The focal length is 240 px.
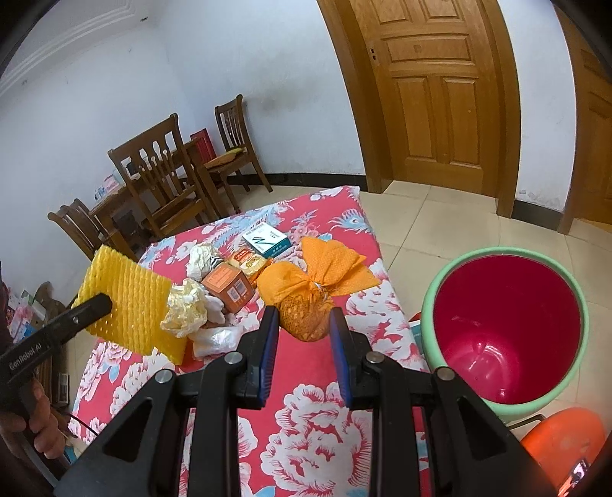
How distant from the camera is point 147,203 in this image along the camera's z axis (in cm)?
106.8

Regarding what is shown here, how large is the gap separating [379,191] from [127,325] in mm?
1582

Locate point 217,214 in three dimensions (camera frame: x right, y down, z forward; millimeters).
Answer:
(-610, -275, 1561)

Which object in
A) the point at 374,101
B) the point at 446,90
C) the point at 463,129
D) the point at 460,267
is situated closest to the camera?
the point at 460,267

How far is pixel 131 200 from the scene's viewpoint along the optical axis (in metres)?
1.022

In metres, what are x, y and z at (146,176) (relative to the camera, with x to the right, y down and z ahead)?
(-0.806, -0.394, 0.960)

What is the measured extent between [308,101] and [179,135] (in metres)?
0.860

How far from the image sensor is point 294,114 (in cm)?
148.4

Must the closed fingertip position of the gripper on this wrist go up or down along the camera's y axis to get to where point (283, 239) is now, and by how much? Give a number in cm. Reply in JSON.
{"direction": "up", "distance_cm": 5.8}

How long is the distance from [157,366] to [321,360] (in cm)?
23.4

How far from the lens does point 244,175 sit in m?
2.223

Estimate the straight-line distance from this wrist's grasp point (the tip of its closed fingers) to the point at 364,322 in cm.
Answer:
13.1

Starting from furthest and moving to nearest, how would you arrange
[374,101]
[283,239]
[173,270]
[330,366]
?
[374,101] > [173,270] > [283,239] > [330,366]

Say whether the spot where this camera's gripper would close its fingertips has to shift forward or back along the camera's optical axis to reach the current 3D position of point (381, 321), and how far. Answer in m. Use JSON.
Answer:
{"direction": "forward", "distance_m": 0.103}

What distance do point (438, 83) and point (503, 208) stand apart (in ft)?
2.649

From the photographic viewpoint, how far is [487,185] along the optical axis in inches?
43.50

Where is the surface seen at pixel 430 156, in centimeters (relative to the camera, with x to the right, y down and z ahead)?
(82.4, -63.3, 127.8)

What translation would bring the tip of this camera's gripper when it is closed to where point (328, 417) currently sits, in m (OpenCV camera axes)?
(0.021, 0.109, 0.041)

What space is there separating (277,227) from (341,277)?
0.318m

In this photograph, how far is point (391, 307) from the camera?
9.45 inches

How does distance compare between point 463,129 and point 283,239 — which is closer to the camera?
point 283,239

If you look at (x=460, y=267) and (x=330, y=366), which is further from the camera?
(x=460, y=267)

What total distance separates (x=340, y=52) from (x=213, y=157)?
1.695 meters

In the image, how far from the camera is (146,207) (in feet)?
3.380

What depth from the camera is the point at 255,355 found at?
7.8cm

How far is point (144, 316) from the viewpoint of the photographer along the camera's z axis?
168 millimetres

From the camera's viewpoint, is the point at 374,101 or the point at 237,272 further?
the point at 374,101
